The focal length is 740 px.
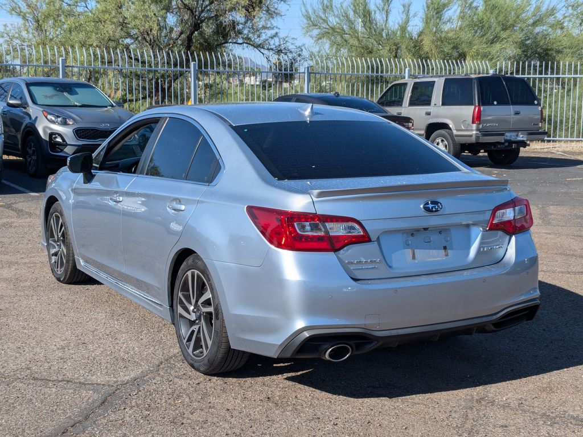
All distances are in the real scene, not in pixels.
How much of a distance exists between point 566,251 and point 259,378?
4.82 meters

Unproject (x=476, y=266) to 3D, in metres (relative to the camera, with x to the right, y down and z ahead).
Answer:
(1.01, 0.26, 4.04)

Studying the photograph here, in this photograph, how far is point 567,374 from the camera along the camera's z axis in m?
4.41

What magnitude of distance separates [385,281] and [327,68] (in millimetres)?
22959

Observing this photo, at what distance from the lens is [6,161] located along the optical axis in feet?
53.1

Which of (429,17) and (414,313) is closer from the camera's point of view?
(414,313)

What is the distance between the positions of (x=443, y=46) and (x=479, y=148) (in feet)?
46.2

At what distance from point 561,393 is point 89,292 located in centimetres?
386

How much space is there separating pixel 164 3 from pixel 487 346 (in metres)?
22.5

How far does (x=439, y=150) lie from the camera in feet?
16.0

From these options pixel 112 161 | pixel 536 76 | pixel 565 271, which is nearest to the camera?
pixel 112 161

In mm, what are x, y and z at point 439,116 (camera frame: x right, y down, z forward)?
(3352, -2297, 16703)

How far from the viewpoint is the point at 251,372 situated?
440cm

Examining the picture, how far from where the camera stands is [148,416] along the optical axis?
3.78 metres

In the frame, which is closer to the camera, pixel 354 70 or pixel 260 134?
pixel 260 134

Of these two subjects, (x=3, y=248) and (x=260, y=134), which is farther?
(x=3, y=248)

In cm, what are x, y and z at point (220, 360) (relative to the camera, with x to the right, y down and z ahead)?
(-40, 79, 413)

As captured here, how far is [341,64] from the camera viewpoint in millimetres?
28703

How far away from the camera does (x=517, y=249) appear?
4203 millimetres

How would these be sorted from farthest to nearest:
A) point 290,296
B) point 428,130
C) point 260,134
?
point 428,130, point 260,134, point 290,296

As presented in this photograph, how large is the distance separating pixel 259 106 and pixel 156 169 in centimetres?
82

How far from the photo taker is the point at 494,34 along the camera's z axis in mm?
29656

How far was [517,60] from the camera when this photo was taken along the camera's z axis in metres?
30.5
